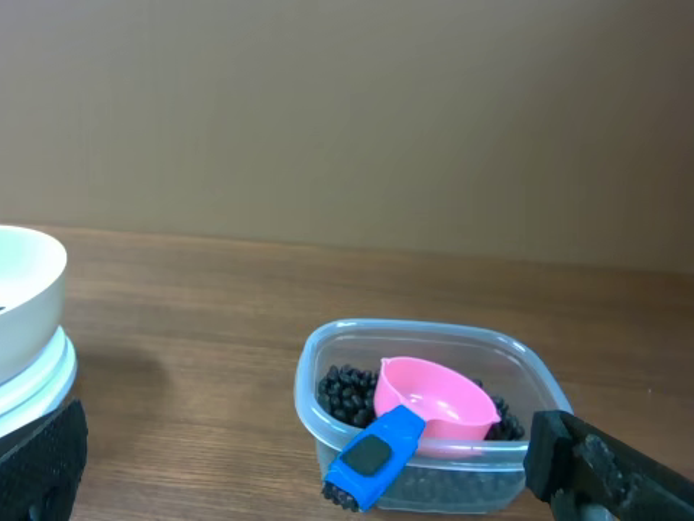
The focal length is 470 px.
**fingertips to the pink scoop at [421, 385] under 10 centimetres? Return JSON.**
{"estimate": false}

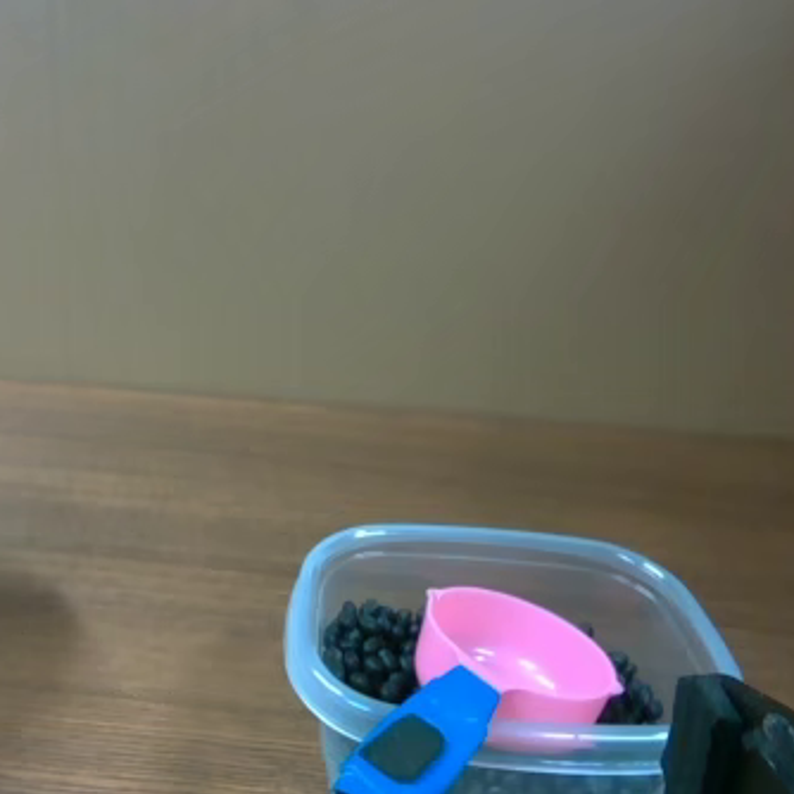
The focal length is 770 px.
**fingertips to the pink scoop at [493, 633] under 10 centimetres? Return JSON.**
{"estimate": false}

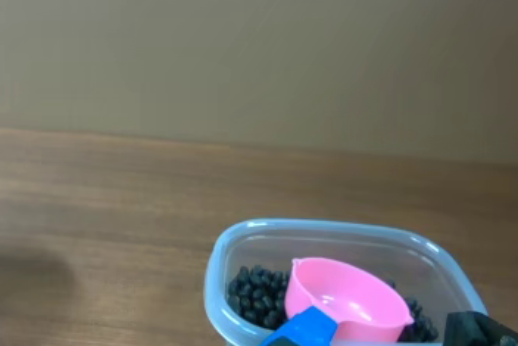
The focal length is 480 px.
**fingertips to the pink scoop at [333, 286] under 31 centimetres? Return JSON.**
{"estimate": true}

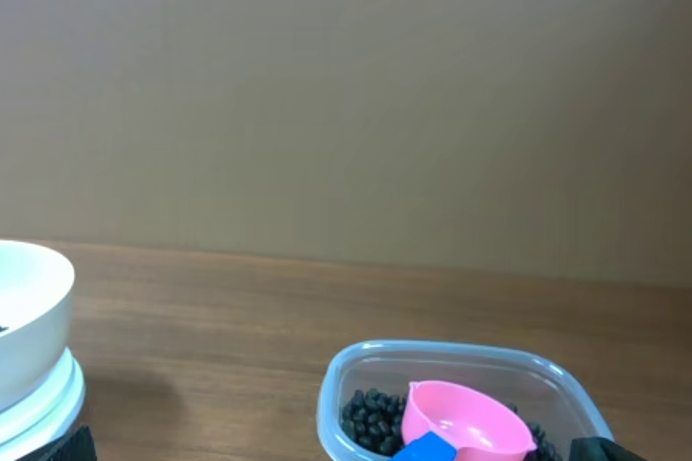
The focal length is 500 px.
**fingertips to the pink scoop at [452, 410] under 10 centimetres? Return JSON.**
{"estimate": false}

